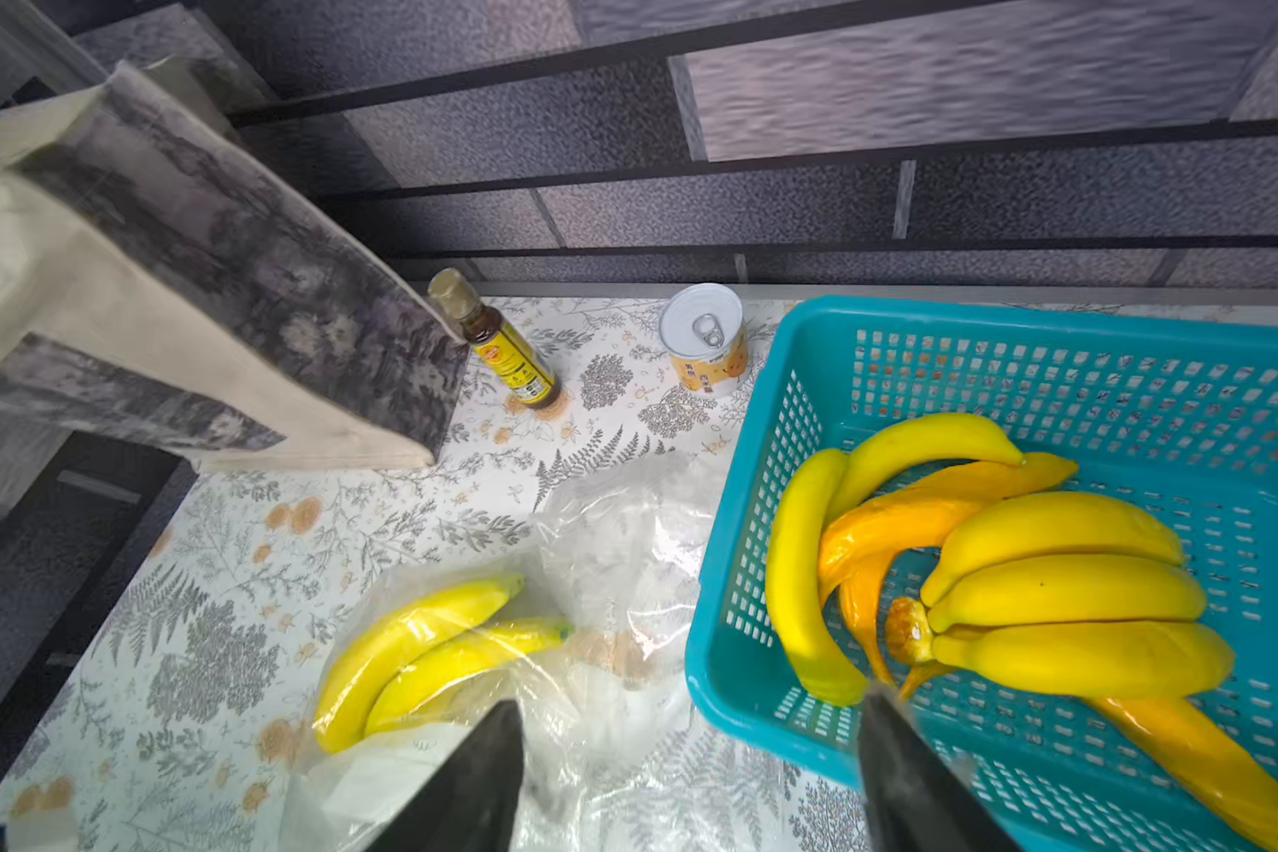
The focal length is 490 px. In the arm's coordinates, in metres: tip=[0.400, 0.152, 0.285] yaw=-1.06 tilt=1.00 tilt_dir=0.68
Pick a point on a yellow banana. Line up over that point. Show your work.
Yellow banana: pixel (1060, 588)
Where the gripper would land: (774, 736)
Offset right in the image ≈ 0.147 m
Offset up in the image ≈ 0.061 m
Image right, in the arm's axes = (cos(yaw), sin(yaw)) = (cos(-1.06), sin(-1.06)) = (0.489, -0.872)
Image up, in the arm's axes = (-sin(yaw), cos(yaw)) = (0.872, 0.489)
Move = offset right × image right + offset up × image up = 0.147 × (0.489, -0.872) + 0.061 × (0.872, 0.489) = (0.125, -0.098) m
Goal = tip + move = (0.400, 0.152) + (0.125, -0.098) = (0.525, 0.054) m
Distance to move = √(0.125² + (-0.098)²) = 0.159 m
Already lined up (within 0.02 m)? 0.159 ≥ 0.02, so no
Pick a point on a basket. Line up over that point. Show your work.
Basket: pixel (1216, 423)
Where the gripper would land: (774, 736)
Offset right in the image ≈ 0.276 m
Offset up in the image ≈ 0.157 m
Image right, in the arm's axes = (cos(yaw), sin(yaw)) = (cos(-1.06), sin(-1.06)) = (0.489, -0.872)
Image up, in the arm's axes = (-sin(yaw), cos(yaw)) = (0.872, 0.489)
Move = offset right × image right + offset up × image up = 0.276 × (0.489, -0.872) + 0.157 × (0.872, 0.489) = (0.272, -0.164) m
Goal = tip + move = (0.400, 0.152) + (0.272, -0.164) = (0.672, -0.012) m
Distance to move = √(0.272² + (-0.164)²) = 0.318 m
Already lined up (within 0.02 m)? 0.318 ≥ 0.02, so no
